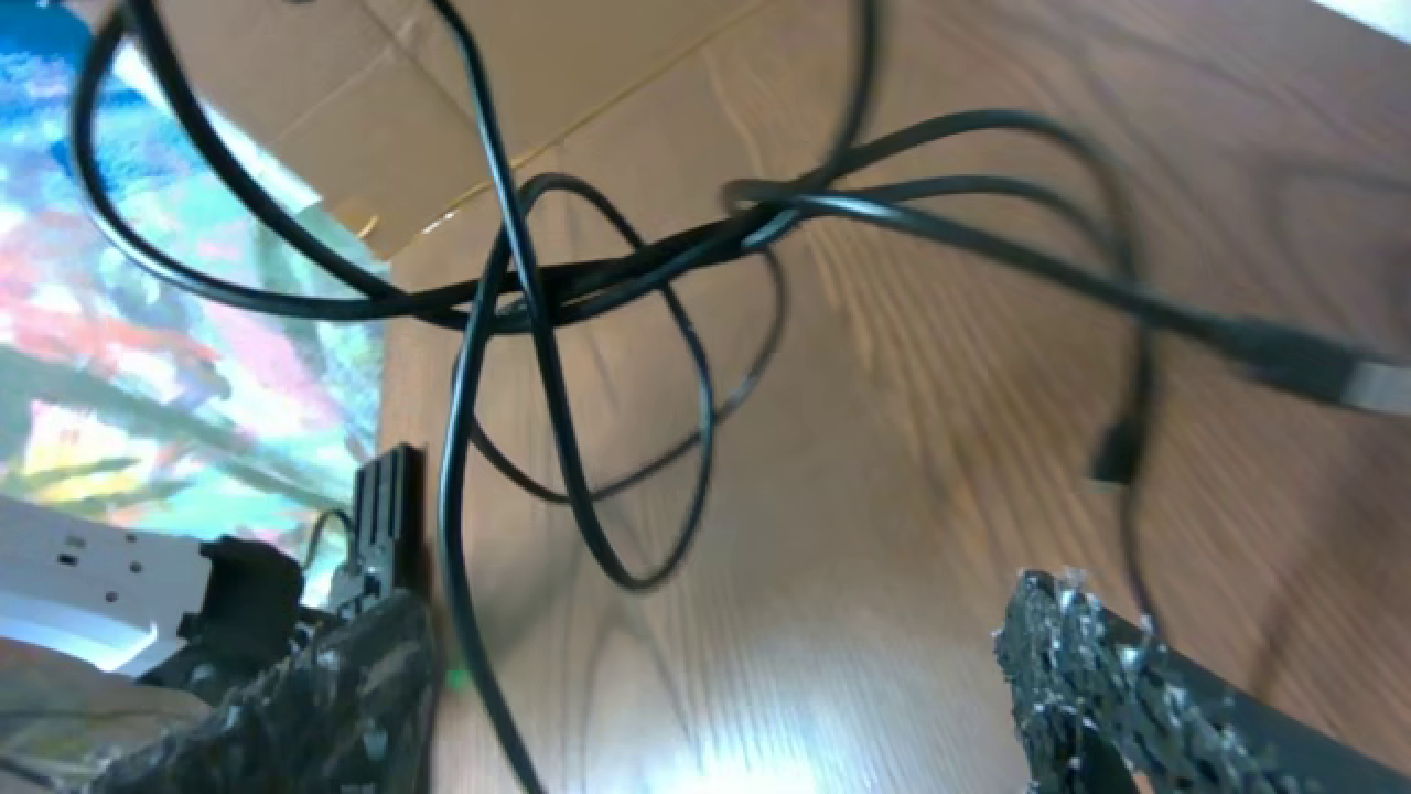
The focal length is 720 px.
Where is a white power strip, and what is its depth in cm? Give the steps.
Pixel: (91, 585)
Edges: (76, 656), (107, 525)
Apparent span = √((107 − 76)² + (656 − 525)²) = 135 px
Physical span ≈ 6.6 cm
Depth = focal length × physical span / apparent span = 720 × 6.6 / 135 = 35.2 cm
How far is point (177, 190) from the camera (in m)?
0.802
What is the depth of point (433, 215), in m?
0.887
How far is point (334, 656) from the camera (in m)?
0.074
